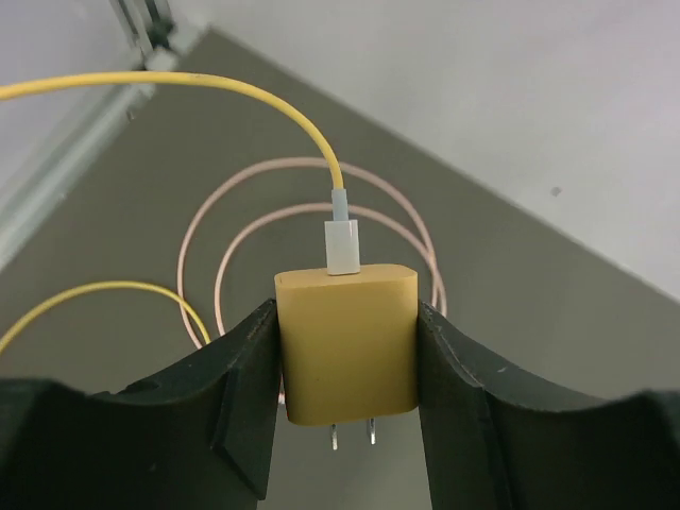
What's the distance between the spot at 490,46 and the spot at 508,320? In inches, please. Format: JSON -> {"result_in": 7.2}
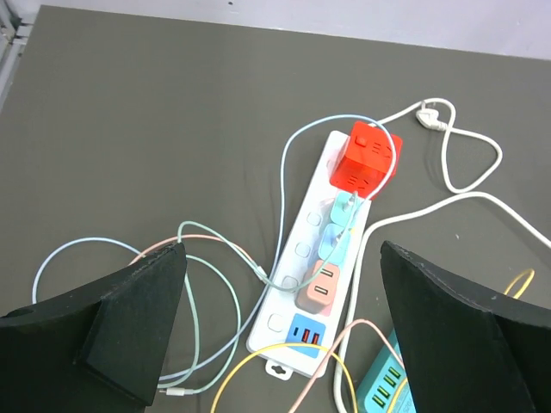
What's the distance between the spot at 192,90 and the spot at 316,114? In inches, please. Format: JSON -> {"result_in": 7.3}
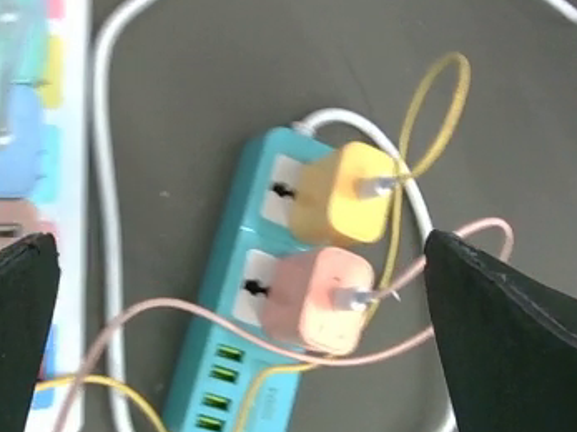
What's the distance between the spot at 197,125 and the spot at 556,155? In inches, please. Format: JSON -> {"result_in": 9.9}
